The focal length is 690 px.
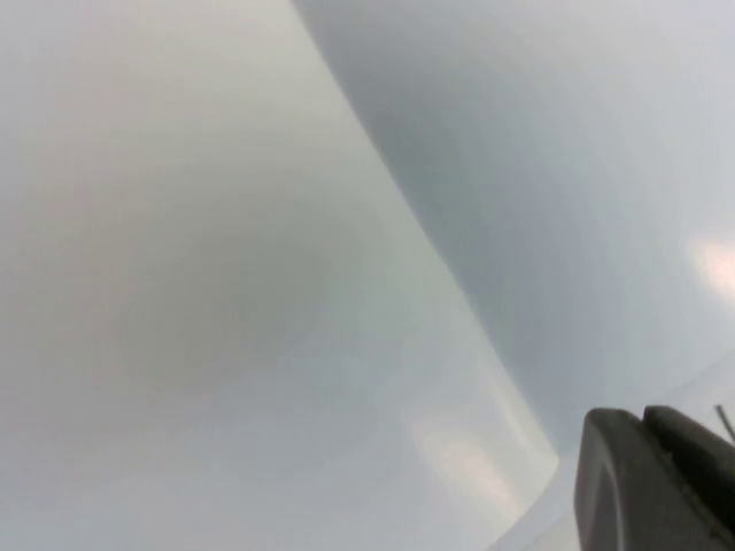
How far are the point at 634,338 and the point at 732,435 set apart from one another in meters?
0.055

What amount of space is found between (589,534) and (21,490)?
18.2 cm

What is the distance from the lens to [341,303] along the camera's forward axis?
25.2cm

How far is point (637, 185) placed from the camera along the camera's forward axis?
11.50 inches

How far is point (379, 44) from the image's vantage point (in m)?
0.289

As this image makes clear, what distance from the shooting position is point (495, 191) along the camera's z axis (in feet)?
0.925

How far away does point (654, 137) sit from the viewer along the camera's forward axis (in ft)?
0.980

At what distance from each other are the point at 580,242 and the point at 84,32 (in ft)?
0.673

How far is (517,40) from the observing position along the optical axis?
0.981 feet

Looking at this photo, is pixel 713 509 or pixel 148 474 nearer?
pixel 713 509

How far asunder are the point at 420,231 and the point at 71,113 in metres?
0.133

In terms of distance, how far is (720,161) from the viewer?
0.989 ft

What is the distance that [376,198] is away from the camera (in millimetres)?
267

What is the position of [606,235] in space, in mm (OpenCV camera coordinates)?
(99, -20, 284)

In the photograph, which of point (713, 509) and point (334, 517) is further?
point (334, 517)

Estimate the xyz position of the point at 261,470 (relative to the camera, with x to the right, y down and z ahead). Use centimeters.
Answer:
(-3.5, 6.3, 23.5)

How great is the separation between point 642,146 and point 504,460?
14.6 cm

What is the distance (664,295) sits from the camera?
0.282m

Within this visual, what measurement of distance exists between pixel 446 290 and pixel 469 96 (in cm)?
8.5

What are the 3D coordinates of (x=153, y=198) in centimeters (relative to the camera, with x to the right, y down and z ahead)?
(-7.4, -3.1, 24.5)
